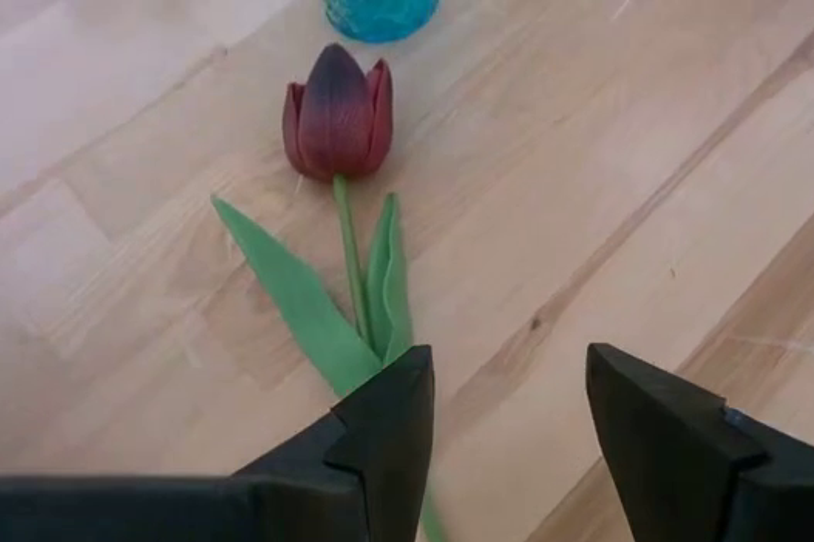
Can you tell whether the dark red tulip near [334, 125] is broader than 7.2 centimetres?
no
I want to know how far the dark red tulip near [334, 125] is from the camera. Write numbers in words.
seventeen centimetres
